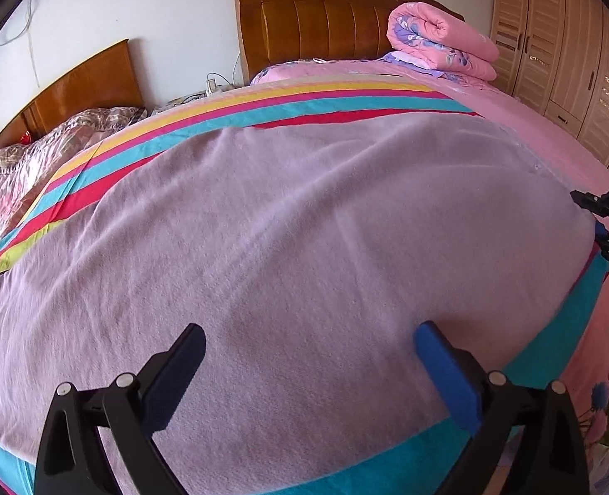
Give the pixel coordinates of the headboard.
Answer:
(312,25)

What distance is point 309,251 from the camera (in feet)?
0.490

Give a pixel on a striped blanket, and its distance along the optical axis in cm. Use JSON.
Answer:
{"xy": [270, 105], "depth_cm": 33.8}

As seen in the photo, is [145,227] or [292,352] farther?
[145,227]

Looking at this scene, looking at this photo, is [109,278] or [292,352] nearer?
[292,352]

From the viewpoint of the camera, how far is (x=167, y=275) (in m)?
0.145

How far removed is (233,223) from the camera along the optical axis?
0.166m

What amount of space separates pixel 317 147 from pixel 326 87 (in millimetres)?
271

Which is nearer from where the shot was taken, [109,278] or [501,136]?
[109,278]

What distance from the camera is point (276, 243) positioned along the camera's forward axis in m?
0.153

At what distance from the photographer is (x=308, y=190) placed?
0.585ft

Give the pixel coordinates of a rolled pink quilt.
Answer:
[442,43]

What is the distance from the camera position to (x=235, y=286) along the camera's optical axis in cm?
13.8

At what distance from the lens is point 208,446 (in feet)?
0.280

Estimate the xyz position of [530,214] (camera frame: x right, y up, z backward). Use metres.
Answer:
(0.187, 0.029, -0.150)

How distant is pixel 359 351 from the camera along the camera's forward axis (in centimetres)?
11.4

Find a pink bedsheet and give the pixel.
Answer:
(562, 155)

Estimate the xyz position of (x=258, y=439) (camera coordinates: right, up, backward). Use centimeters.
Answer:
(-2.1, -8.5, -9.0)

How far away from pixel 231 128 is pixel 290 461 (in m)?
0.273

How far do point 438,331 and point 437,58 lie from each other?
57.35 inches

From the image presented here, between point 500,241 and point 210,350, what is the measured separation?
0.637 ft
